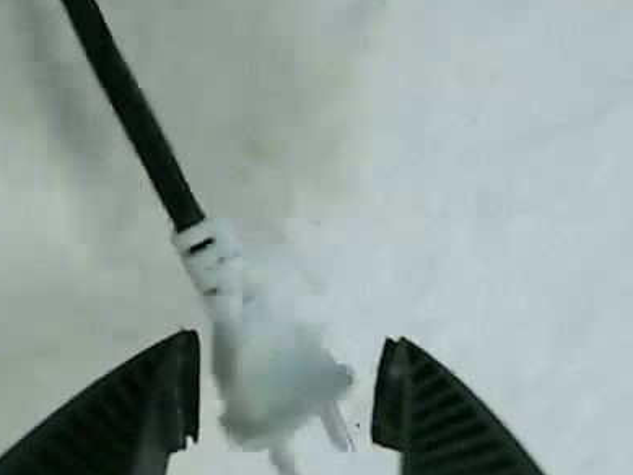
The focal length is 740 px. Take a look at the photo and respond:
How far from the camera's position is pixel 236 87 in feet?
0.441

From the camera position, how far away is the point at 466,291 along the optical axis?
155 millimetres

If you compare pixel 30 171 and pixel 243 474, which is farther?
pixel 243 474

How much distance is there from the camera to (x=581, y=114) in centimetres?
14.1

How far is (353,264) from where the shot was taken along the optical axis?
151mm

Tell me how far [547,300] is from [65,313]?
10.0 centimetres

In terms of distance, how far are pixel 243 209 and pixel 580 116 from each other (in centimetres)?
6.4

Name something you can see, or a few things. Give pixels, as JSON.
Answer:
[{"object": "white two-prong plug", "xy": [267, 370]}]

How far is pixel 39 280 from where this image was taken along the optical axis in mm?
149

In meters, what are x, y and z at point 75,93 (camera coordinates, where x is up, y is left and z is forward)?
(0.027, 0.044, 0.133)

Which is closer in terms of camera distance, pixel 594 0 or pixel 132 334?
pixel 594 0

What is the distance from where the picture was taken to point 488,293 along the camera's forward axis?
15.5cm

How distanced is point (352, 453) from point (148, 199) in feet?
0.251

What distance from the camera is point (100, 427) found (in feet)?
0.340

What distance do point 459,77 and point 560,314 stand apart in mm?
55

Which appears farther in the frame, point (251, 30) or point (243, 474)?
point (243, 474)

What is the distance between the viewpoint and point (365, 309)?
156mm

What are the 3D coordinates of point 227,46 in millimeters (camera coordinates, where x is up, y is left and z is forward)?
(34, 16, 131)
